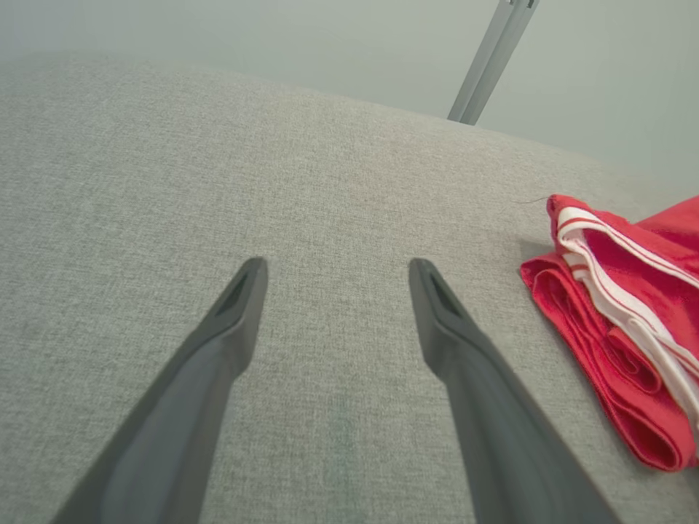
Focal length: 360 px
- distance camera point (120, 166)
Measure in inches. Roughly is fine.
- 8 in.
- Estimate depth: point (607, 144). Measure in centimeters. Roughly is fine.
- 77 cm.
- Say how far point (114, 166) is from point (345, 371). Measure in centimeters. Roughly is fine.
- 18 cm.
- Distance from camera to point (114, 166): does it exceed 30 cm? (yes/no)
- No.
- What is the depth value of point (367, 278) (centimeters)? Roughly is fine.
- 18 cm.
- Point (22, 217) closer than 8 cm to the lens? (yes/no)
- No.
